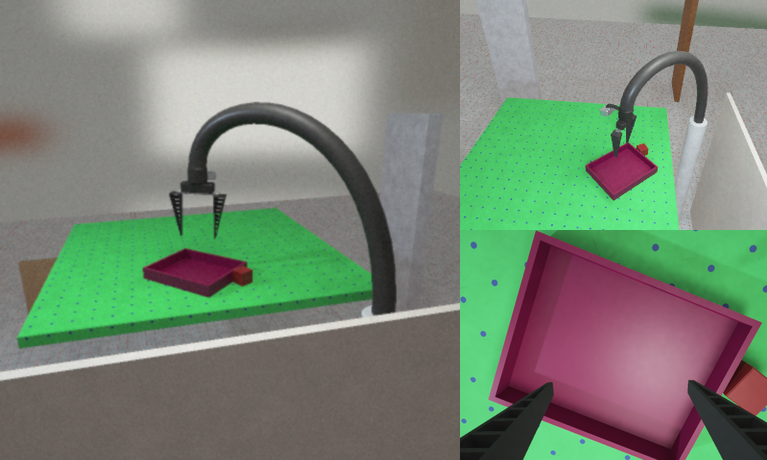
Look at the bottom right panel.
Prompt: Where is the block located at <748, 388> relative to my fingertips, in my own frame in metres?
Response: Head 0.129 m to the right, 0.033 m down and 0.068 m forward.

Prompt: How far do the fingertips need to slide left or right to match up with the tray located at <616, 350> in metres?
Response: It's 0.003 m to the left.

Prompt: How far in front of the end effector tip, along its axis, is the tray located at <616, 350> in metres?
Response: 0.111 m more.

